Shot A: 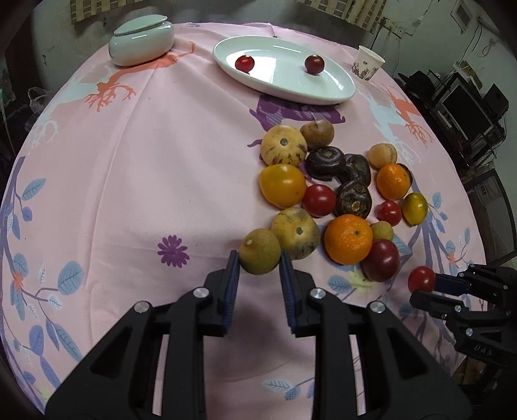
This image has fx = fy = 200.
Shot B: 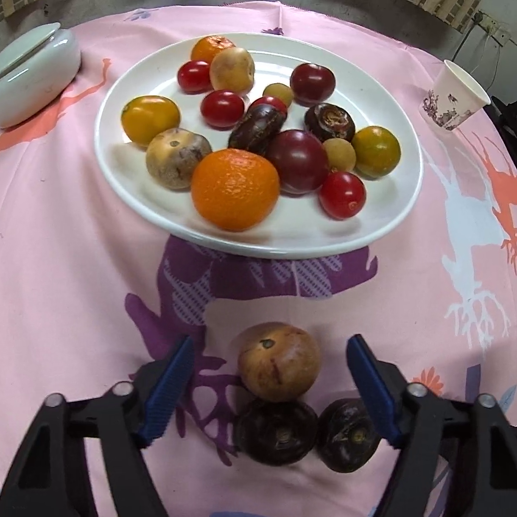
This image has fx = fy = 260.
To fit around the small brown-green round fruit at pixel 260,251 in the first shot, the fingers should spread 2.6 cm.
